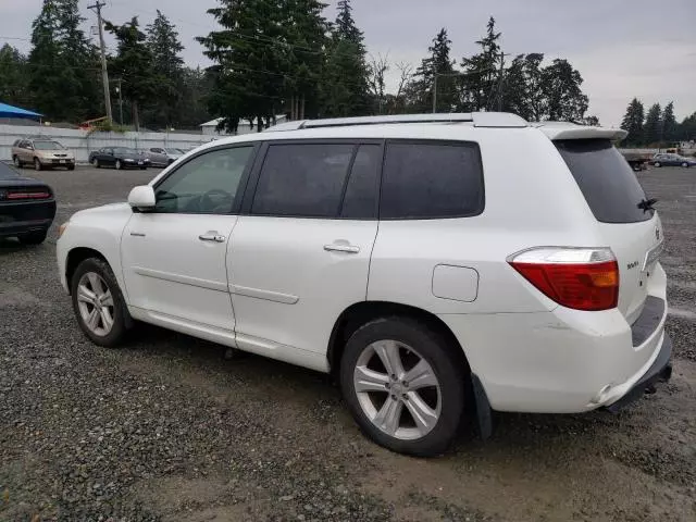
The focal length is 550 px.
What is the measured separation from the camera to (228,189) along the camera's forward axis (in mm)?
3703

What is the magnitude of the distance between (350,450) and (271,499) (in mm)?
564

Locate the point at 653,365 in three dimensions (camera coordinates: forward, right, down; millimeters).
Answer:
(2834, 1558, 536)

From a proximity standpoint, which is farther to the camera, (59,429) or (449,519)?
(59,429)

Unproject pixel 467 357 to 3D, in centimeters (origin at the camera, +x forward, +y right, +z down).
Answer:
(263, 56, 46)

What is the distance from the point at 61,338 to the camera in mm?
4723

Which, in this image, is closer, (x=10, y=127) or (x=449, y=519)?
(x=449, y=519)

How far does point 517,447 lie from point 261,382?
5.75ft

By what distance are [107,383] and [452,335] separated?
8.24ft

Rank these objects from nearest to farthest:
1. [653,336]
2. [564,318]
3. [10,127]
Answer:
[564,318] < [653,336] < [10,127]

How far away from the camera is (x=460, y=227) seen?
8.80ft

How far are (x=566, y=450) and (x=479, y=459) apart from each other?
50cm

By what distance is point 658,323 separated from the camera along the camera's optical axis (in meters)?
2.98

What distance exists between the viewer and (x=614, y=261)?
248cm

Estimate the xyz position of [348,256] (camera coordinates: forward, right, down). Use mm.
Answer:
(2930, 3, -26)

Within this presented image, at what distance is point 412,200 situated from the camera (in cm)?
289

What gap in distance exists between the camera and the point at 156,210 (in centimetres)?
404

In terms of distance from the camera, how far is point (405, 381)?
9.41 feet

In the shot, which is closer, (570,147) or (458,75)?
(570,147)

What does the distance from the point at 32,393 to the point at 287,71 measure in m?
50.0

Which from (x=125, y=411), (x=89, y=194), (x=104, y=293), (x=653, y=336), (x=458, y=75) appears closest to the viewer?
(x=653, y=336)

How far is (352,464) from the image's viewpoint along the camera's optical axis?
9.53ft

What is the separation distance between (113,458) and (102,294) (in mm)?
1857
